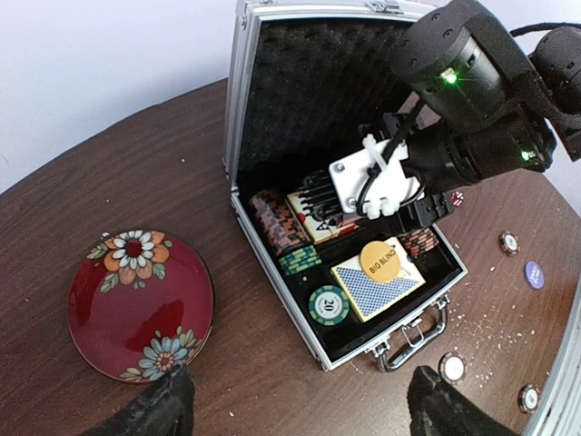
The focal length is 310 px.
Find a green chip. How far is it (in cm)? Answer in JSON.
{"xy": [328, 303], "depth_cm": 29.4}
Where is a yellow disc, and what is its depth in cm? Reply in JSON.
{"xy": [379, 259], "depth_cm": 31.4}
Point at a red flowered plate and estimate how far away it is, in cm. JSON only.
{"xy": [142, 292], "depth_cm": 27.6}
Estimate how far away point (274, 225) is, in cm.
30.1
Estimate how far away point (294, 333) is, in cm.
29.2
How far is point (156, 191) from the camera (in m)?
0.345
